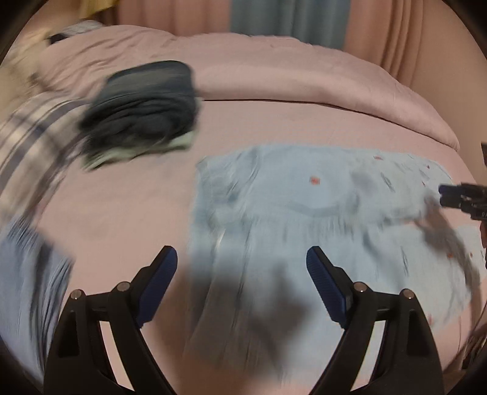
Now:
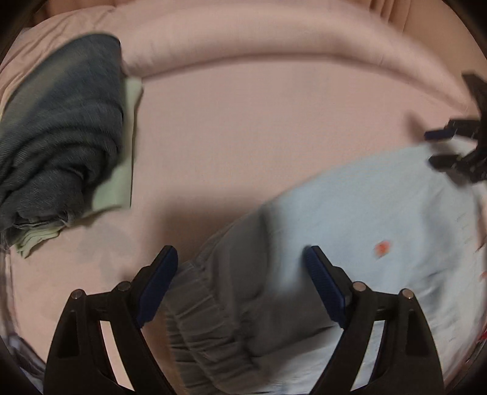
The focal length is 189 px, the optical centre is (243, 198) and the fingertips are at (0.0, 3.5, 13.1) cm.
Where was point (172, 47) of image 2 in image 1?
[225, 86]
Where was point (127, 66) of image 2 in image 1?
[196, 89]
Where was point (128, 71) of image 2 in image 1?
[197, 93]
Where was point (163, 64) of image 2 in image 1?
[220, 95]
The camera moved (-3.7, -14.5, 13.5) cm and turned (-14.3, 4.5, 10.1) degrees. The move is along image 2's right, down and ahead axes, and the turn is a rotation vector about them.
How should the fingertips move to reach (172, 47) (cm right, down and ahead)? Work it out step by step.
In image 1: (225, 86)
Lens distortion: too large to triangulate
Estimated depth ≈ 17.0 cm
Right of the camera ≈ -9.0 cm
Down from the camera ≈ -19.2 cm
From the fingertips = (right, down, depth) − fingertips = (-9.0, -19.2, 17.0) − (0.0, 3.5, 13.1) = (-9.0, -22.7, 3.9) cm
Between the fingers? no
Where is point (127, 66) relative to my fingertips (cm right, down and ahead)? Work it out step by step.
In image 1: (196, 89)
Lens distortion: too large to triangulate
Estimated depth ≈ 16.3 cm
Right of the camera ≈ -14.9 cm
Down from the camera ≈ -17.0 cm
From the fingertips = (right, down, depth) − fingertips = (-14.9, -17.0, 16.3) − (0.0, 3.5, 13.1) = (-14.9, -20.5, 3.2) cm
Between the fingers? no
